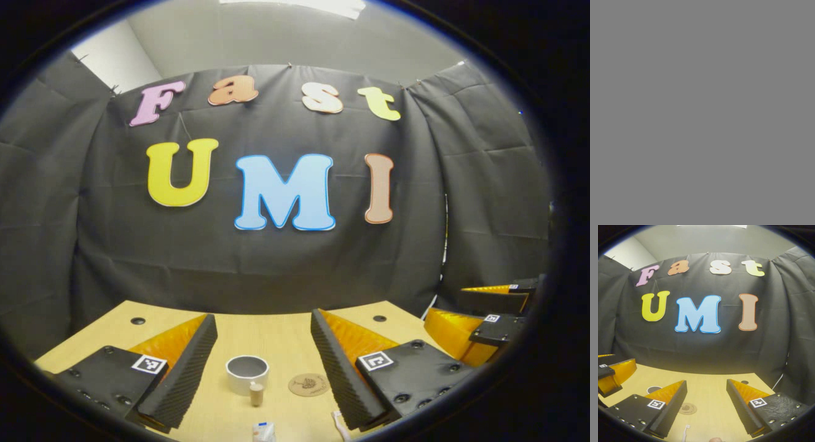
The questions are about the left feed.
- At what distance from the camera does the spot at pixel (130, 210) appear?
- 57.8 cm.
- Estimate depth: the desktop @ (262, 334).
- 51.5 cm.
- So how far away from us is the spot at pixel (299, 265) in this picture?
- 75.8 cm.
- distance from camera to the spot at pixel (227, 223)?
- 68.8 cm.
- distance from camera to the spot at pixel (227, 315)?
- 62.1 cm.
